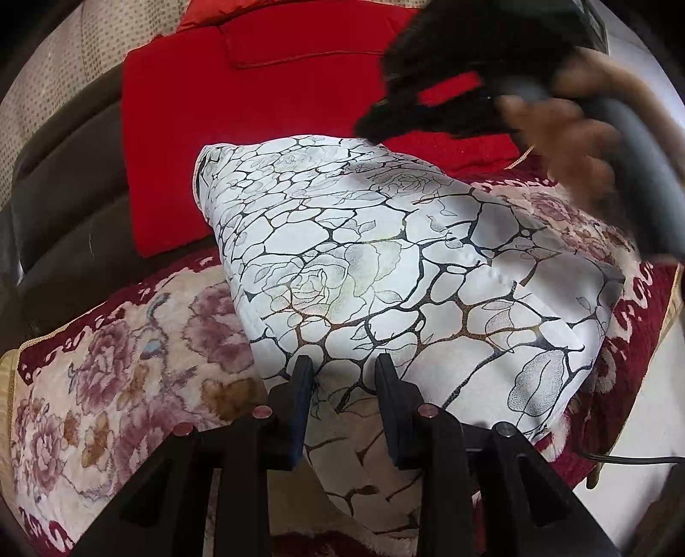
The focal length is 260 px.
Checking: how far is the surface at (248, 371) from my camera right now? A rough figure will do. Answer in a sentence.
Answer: That's 7 in.
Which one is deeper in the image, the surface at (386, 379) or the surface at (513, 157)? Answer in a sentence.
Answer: The surface at (513, 157), it's more distant.
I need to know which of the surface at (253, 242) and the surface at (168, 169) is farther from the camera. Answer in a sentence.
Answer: That's the surface at (168, 169).
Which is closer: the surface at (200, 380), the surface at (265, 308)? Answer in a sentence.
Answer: The surface at (265, 308) is nearer the lens.
